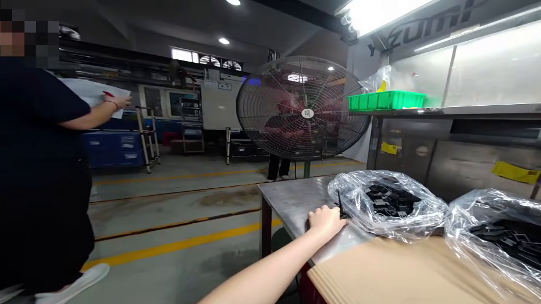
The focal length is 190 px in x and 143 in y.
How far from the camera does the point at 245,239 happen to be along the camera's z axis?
1517 millimetres

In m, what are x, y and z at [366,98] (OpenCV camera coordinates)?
(0.335, -0.256, 0.594)

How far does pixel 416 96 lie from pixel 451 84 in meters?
0.109

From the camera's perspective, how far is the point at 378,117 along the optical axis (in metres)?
0.747

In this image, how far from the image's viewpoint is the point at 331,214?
0.381 metres

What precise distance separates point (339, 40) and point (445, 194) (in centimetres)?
540.0

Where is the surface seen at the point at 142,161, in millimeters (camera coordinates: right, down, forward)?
(-1917, 205, 3720)

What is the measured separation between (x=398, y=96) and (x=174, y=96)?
6256 millimetres

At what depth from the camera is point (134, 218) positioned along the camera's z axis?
7.062 feet

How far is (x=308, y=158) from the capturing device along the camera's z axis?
3.738 ft

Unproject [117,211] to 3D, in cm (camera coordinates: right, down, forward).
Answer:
(-143.4, 78.6, 241.1)

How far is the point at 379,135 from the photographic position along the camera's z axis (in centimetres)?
75.4

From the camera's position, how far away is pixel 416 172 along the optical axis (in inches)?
22.68

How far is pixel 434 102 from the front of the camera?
0.504 m

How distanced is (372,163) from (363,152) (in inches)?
8.66

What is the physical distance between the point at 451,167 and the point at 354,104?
1.492ft

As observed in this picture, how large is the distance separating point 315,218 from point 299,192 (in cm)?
24.6

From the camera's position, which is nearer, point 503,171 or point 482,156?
point 503,171

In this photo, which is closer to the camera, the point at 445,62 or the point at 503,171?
the point at 503,171

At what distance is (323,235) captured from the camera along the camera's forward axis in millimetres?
325
